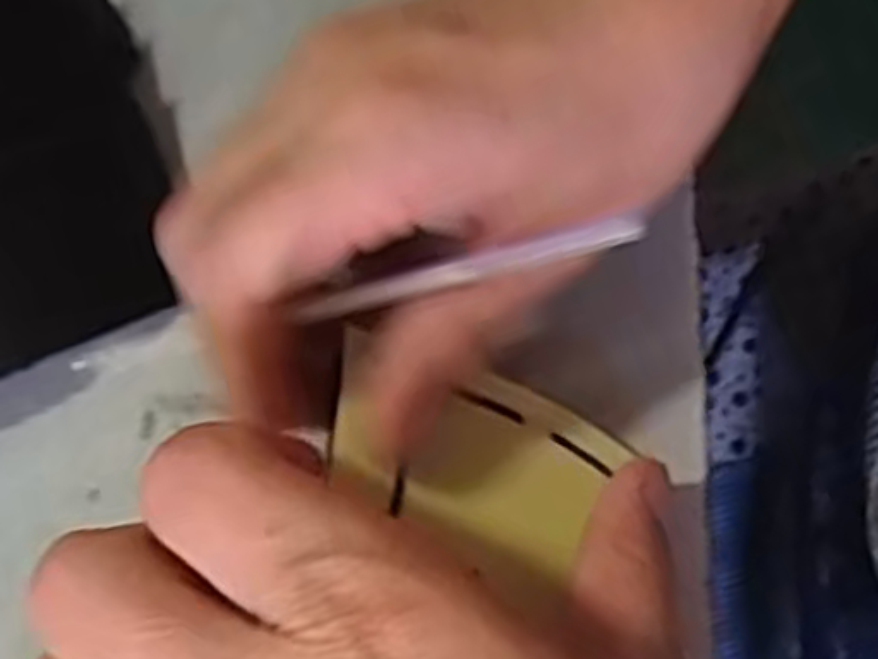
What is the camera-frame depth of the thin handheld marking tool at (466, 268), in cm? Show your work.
Opposite edges: (287, 307), (645, 217)
Actual size across the line of sight ≈ 7.3 cm
Size in pixels = sqrt((645 - 287)^2 + (307 - 217)^2) = 369 px
Focal length ≈ 1210 px
Distance from the camera = focal length * actual size / size in pixels = 1210 * 7.3 / 369 = 23.9 cm
